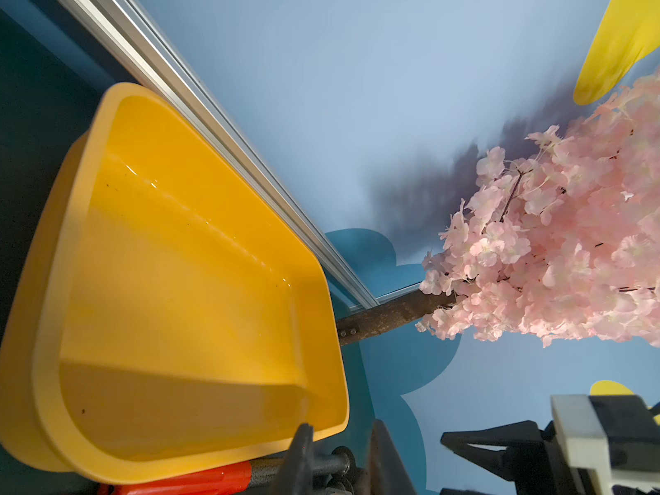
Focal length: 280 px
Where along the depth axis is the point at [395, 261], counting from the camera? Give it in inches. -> roughly 26.6in
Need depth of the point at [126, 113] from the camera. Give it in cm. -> roughly 20.8cm
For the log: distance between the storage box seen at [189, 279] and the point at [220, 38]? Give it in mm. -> roughly 206mm
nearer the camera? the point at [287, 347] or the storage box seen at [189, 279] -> the storage box seen at [189, 279]
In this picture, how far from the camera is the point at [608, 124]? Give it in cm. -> roughly 34.2cm
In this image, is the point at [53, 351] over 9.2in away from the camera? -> no
